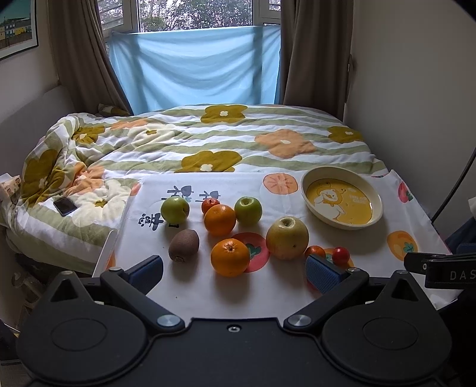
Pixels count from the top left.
* **the big yellow-green apple at (287, 238) vs the cloth at (342, 238) nearer:** The big yellow-green apple.
* **point-to-point distance the red tomato at (341, 256)–the fuzzy brown kiwi at (184, 246):** 266 mm.
* **the big yellow-green apple at (287, 238) width:** 72 mm.
